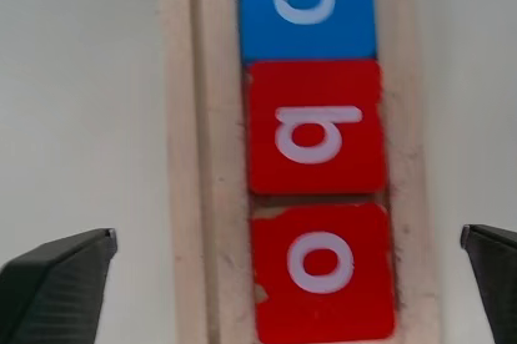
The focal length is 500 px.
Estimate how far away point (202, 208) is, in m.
0.112
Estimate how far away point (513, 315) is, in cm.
8.3
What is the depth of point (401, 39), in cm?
11.5
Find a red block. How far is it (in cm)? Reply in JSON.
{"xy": [320, 256], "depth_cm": 10.5}
